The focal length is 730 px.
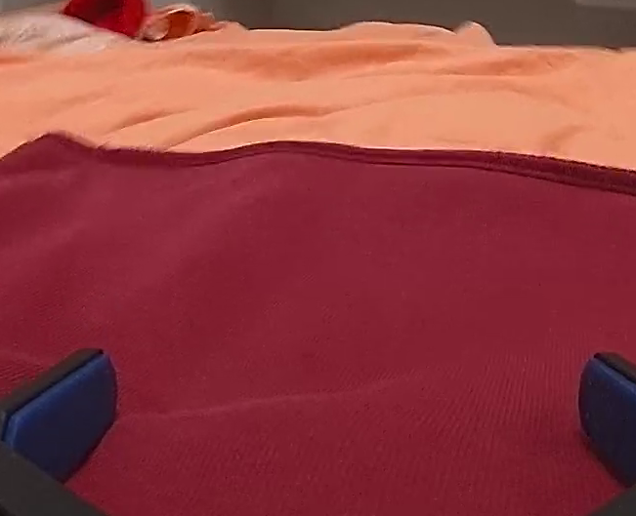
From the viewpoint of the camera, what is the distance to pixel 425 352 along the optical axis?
211 mm

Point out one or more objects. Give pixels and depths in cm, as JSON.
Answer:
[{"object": "dark red garment", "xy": [340, 288], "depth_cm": 24.5}]

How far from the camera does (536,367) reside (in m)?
0.197

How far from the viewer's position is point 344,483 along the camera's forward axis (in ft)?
0.507

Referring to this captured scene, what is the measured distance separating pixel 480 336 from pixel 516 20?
2.200m

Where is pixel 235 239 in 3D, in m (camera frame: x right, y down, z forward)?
(-0.031, -0.007, 0.270)

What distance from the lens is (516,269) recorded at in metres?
0.254

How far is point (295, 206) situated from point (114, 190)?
0.313 feet

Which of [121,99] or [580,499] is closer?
[580,499]

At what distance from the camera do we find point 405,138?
1.397 feet

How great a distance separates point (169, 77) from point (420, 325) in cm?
43.7

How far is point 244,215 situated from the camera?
28.5cm

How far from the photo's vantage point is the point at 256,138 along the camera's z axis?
43.2cm

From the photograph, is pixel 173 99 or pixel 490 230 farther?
pixel 173 99

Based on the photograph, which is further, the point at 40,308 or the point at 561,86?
the point at 561,86

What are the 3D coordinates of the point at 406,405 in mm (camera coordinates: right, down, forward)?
(22, 37, 179)

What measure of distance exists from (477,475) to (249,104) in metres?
0.382

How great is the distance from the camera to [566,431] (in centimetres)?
16.7
